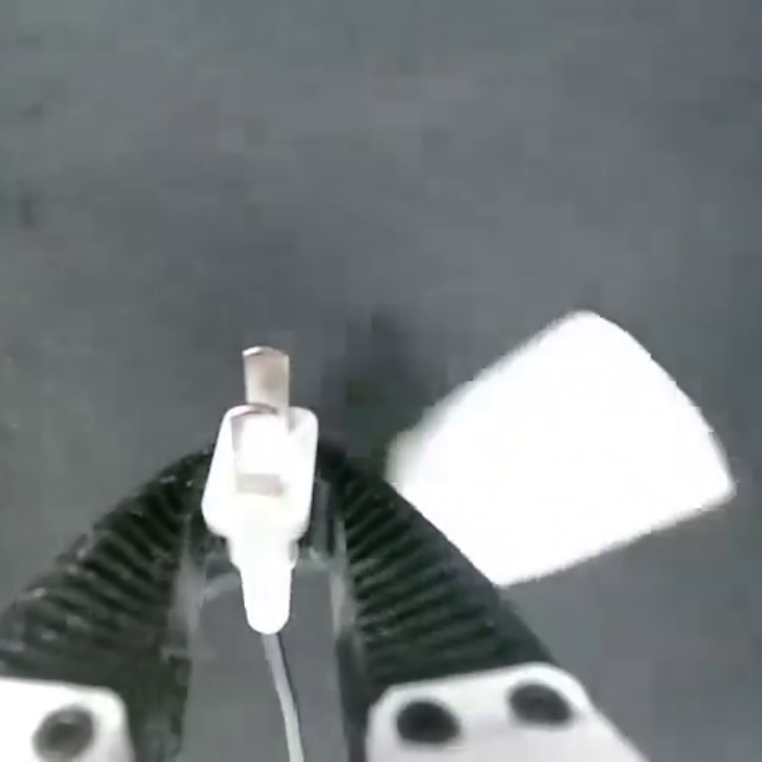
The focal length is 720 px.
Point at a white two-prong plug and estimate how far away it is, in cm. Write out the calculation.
Position in the image: (261, 515)
Opposite edges: (209, 479), (312, 500)
Size in pixels = √((312 - 209)² + (500 - 479)²) = 105 px
True size ≈ 1.7 cm
Distance from the camera = focal length · true size / size in pixels = 720 · 1.7 / 105 = 11.7 cm
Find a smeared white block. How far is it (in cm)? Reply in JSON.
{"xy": [559, 453], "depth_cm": 14.1}
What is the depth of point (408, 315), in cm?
12.6
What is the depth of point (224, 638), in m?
0.187
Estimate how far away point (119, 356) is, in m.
0.137
